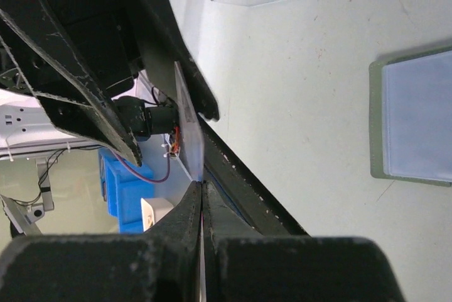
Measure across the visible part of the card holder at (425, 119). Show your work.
Actual span ≈ 10.6 cm
Edges: (418, 48), (418, 182)
Apparent span = 182 − 48 = 134 px
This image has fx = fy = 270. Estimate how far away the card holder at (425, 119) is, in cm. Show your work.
Depth = focal length × actual span ÷ apparent span = 270 × 10.6 ÷ 134 = 21.4 cm
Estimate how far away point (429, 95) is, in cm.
20.7
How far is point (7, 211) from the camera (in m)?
0.726
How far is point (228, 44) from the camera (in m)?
0.421
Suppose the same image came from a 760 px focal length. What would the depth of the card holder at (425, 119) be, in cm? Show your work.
Depth = focal length × actual span ÷ apparent span = 760 × 10.6 ÷ 134 = 60.1 cm
